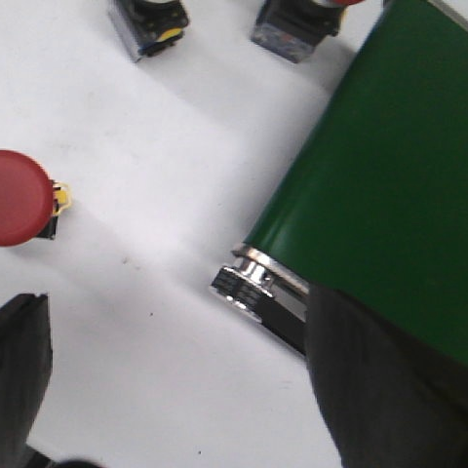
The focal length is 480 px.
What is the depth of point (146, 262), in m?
0.269
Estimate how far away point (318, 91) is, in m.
0.297
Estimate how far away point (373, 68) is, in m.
0.227
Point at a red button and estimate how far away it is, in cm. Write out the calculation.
Pixel: (0, 190)
Endpoints: (1, 150), (1, 246)
Size in pixels = 246 - 150 = 96 px
True size ~ 3.7 cm
Distance from the camera = focal length * true size / size in pixels = 480 * 3.7 / 96 = 18.5 cm
